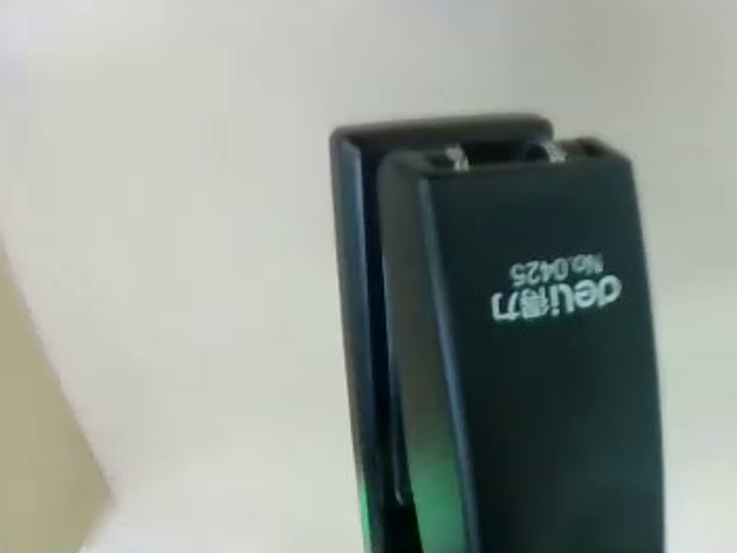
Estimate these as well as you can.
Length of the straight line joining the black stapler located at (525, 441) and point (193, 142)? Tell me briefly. It's about 20.7cm.
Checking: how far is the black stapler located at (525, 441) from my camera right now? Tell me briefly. The black stapler located at (525, 441) sits about 8.9cm away.
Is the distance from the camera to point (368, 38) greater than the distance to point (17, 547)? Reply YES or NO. NO
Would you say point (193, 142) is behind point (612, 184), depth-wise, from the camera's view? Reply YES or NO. YES
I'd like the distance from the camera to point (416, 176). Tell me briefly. Roughly 8.9cm.
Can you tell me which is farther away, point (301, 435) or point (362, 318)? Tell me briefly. Point (301, 435) is further.
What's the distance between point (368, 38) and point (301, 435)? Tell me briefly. About 18.0cm apart.
